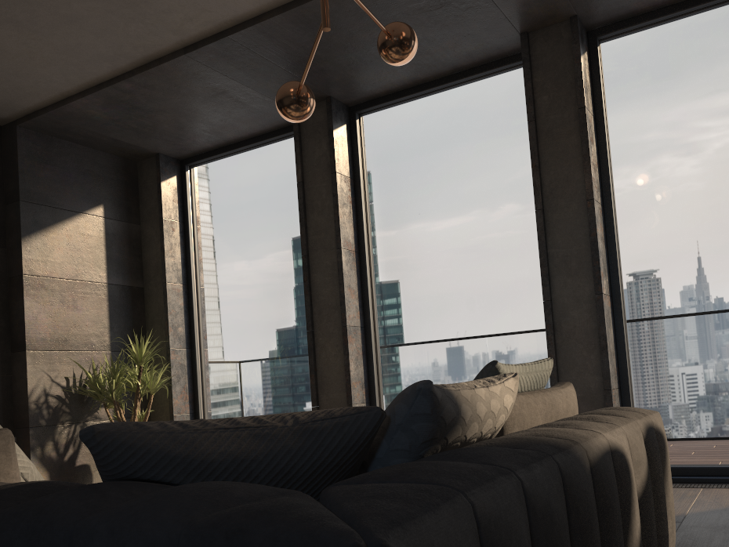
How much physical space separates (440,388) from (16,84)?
193 inches

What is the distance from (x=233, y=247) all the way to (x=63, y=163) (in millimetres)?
1560

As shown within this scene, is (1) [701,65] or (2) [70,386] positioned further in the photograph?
(2) [70,386]

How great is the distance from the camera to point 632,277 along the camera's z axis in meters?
4.51

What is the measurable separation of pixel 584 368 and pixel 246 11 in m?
3.04

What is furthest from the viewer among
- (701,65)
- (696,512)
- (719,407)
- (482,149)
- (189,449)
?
(482,149)

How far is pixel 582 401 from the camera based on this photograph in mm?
4323

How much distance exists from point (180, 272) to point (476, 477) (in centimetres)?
584

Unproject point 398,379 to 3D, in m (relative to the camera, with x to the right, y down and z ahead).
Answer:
(0.27, 0.83, 5.34)

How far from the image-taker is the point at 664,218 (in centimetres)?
445

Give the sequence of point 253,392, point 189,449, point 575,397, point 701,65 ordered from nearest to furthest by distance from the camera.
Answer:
point 189,449
point 575,397
point 701,65
point 253,392

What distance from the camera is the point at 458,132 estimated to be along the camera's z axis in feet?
17.4

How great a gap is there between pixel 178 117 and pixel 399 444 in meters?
5.04

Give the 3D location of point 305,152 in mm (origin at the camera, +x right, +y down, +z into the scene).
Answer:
(-473, -962, 5693)

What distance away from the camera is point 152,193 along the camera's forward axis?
6591mm

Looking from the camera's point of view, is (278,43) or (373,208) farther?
(373,208)

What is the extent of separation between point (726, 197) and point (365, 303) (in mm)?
2628

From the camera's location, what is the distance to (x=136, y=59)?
16.1 feet

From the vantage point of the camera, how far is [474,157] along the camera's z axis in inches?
205

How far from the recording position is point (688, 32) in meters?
4.52

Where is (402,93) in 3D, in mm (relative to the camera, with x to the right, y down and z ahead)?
(297, -1384, 5537)

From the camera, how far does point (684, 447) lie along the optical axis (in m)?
4.22

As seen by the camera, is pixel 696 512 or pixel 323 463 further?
pixel 696 512
